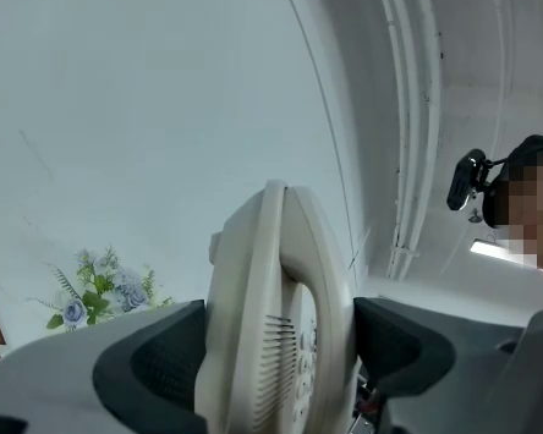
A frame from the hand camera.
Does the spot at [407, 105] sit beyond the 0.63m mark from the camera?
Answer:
yes
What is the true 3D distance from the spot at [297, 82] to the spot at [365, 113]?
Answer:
approx 1.06m
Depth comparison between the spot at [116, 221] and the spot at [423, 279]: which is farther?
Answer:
The spot at [423, 279] is deeper.
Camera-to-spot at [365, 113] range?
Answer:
Its depth is about 1.42m.
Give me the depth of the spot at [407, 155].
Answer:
I'd estimate 1.31m.
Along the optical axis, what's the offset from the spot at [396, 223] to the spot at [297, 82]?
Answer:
Around -1.14m, I think.
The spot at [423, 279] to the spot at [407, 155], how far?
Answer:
Estimated: 2.31m.
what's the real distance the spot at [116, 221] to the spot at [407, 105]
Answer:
1.78m
